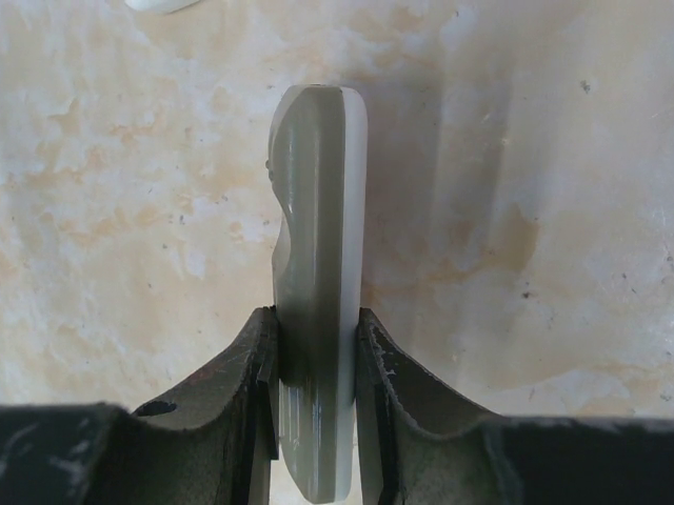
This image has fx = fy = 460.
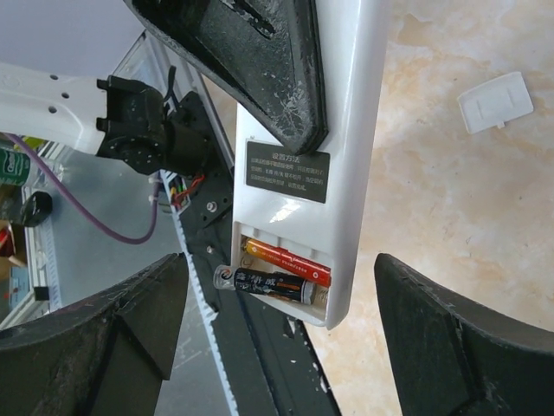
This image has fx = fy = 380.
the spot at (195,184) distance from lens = 50 cm.
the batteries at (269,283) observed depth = 15 cm.
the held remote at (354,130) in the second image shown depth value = 11 cm.
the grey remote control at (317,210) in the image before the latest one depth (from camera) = 12 cm.
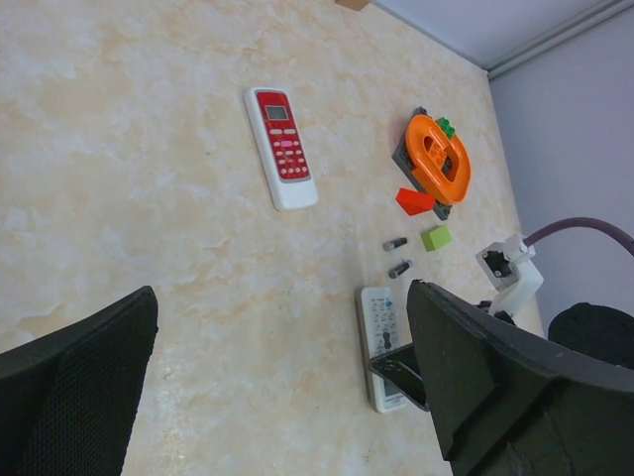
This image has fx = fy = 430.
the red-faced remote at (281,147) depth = 44 cm.
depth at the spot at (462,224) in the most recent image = 68 cm.
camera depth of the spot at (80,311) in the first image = 26 cm.
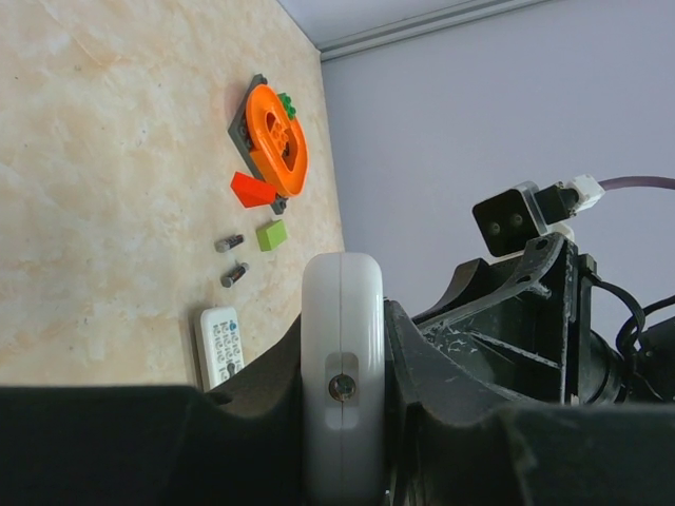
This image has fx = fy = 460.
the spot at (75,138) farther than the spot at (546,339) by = 9 cm.
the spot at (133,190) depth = 35 cm.
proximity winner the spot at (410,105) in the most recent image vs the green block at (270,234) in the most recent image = The green block at (270,234) in the most recent image.
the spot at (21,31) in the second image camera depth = 59 cm.
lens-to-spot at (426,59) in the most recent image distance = 85 cm.
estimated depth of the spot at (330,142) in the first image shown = 11 cm.
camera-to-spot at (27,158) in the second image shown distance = 73 cm.
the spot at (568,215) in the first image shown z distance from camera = 13 cm.
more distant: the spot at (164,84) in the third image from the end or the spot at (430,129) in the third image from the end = The spot at (164,84) in the third image from the end.
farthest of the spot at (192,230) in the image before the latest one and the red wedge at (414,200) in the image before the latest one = The red wedge at (414,200) in the image before the latest one.
